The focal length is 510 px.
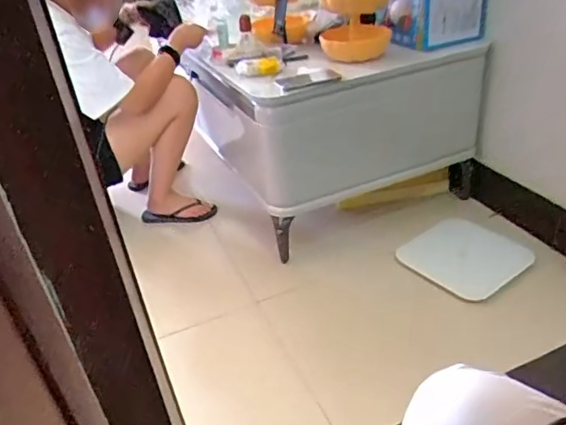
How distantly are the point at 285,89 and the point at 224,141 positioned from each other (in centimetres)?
56.6

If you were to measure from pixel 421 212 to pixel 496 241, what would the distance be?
0.30 meters

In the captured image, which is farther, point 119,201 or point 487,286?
point 119,201

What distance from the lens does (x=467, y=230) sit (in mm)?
1445

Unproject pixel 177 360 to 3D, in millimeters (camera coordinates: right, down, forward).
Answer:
(-271, 381, 1318)

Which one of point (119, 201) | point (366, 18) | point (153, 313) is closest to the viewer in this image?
point (153, 313)

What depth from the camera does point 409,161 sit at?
1480 mm

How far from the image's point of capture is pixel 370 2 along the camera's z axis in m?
1.35

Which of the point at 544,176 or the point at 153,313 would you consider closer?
the point at 153,313

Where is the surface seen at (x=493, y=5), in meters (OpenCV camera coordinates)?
(0.593, -0.583, 1.446)

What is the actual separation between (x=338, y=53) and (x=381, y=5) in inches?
6.58

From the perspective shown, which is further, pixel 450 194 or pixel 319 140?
pixel 450 194

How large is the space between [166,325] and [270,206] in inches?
16.16

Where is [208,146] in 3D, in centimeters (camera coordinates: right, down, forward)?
(-28.5, -24.9, 194.8)

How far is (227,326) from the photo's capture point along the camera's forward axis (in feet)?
4.42

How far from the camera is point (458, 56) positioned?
1366 mm

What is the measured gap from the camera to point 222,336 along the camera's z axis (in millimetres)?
1345

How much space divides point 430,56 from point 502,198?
63.0cm

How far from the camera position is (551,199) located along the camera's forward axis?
1.71 metres

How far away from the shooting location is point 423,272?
1.41 meters

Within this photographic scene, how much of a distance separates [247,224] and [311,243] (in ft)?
1.16

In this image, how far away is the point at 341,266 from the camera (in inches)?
60.57

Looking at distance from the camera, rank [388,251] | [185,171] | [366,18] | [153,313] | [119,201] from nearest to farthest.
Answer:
[153,313] → [366,18] → [388,251] → [119,201] → [185,171]
